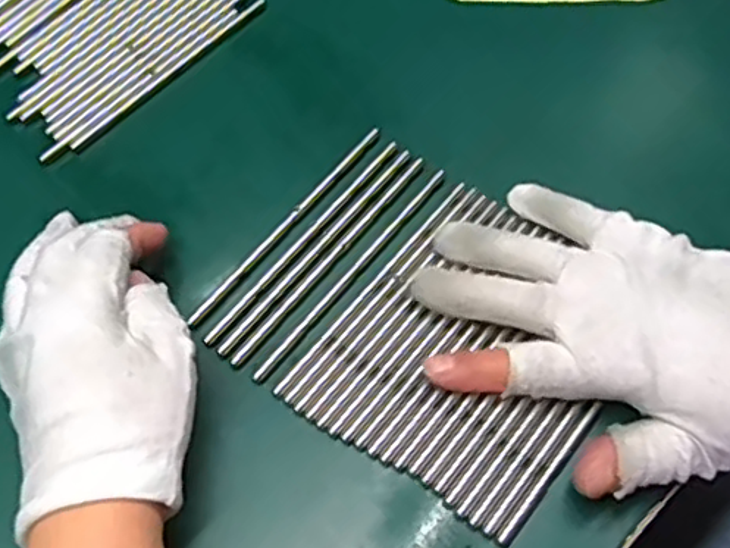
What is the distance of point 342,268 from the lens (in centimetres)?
38.0

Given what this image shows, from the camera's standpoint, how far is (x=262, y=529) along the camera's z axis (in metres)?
0.325

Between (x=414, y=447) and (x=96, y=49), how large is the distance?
0.918ft

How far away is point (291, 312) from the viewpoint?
36.9cm

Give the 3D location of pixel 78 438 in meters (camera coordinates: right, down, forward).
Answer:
(-0.103, 0.059, 0.289)

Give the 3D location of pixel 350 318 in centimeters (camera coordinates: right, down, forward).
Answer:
(-0.7, 2.0, 36.8)

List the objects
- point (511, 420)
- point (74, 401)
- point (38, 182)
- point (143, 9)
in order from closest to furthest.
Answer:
point (74, 401), point (511, 420), point (38, 182), point (143, 9)

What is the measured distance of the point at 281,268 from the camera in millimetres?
380

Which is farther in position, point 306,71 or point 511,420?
point 306,71

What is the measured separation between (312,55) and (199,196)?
0.103 meters

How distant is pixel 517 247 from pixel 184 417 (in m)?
0.160

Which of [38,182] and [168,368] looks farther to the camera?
[38,182]

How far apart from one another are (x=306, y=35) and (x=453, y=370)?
217 mm

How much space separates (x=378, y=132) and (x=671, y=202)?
0.849 feet

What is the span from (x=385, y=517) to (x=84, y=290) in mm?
149

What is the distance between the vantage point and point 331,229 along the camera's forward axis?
38.7 cm

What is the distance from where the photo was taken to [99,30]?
0.453 metres

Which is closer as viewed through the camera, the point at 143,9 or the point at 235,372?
the point at 235,372

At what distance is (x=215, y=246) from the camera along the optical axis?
39.0 cm

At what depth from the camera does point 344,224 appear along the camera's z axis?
0.390 meters

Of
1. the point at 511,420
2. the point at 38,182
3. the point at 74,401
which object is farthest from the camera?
the point at 38,182

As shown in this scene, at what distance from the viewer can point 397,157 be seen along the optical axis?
405 millimetres

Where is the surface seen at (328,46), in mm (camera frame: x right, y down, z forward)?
(-21, -124, 445)
